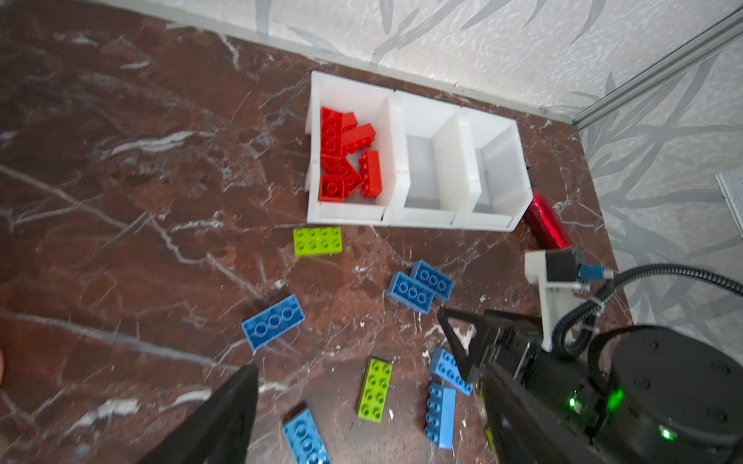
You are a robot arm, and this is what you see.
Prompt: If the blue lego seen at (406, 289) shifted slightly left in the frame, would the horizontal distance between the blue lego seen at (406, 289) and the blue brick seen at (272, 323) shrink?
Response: yes

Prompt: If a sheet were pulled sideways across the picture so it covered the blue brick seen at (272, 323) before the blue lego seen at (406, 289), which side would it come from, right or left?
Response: left

